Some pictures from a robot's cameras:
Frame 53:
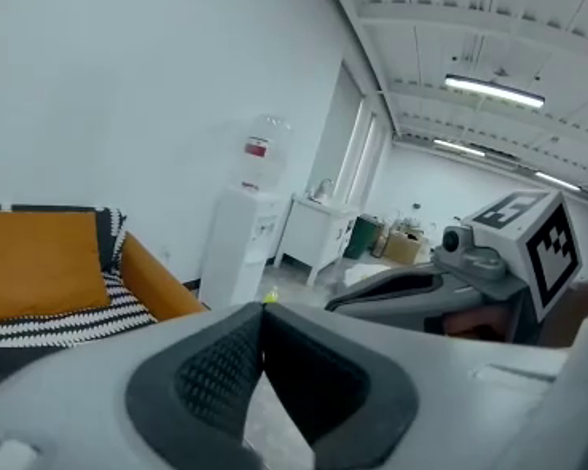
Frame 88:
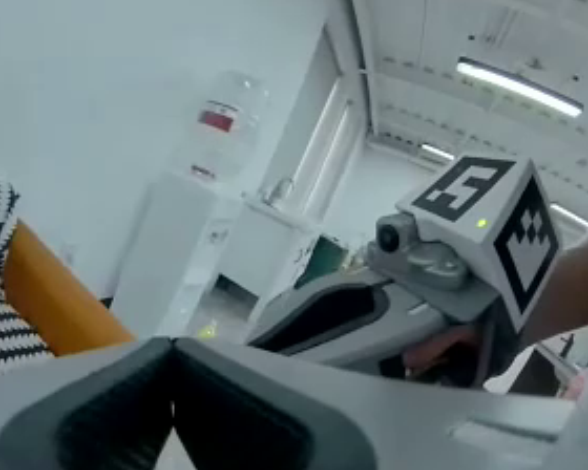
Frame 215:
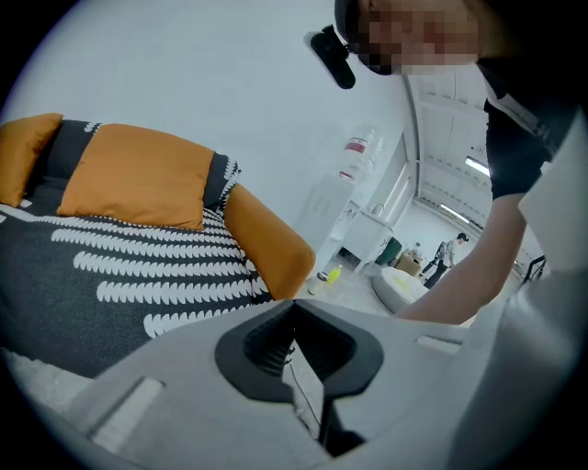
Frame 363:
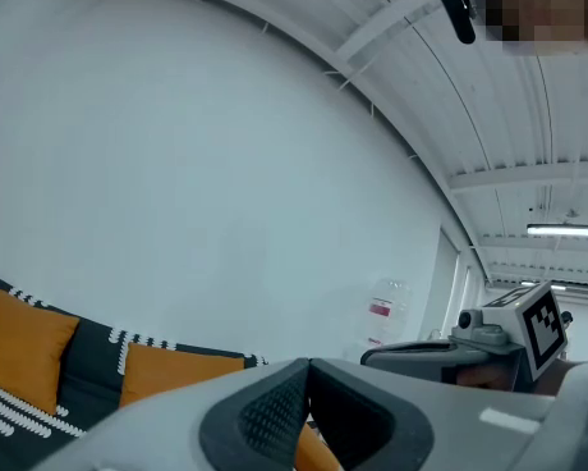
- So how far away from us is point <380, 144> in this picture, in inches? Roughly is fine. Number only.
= 70
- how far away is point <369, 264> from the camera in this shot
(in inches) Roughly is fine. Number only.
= 62
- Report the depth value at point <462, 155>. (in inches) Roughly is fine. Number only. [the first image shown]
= 171
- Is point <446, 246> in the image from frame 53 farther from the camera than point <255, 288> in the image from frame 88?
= no
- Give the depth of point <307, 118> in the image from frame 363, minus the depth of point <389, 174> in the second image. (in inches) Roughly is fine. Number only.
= -186
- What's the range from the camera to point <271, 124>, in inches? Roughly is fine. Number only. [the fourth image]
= 47
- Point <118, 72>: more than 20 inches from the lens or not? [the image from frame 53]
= yes
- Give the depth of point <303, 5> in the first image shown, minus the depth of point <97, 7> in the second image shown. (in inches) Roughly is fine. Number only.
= 28
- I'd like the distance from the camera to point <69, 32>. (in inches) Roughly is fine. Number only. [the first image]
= 19
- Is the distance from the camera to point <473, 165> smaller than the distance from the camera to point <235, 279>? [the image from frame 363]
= no
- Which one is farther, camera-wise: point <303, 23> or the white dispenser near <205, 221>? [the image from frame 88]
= point <303, 23>
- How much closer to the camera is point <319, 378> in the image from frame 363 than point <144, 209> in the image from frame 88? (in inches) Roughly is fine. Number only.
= 49
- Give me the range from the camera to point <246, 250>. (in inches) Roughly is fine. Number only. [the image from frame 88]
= 95
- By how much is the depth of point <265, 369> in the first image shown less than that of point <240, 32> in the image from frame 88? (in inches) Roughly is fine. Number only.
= 52
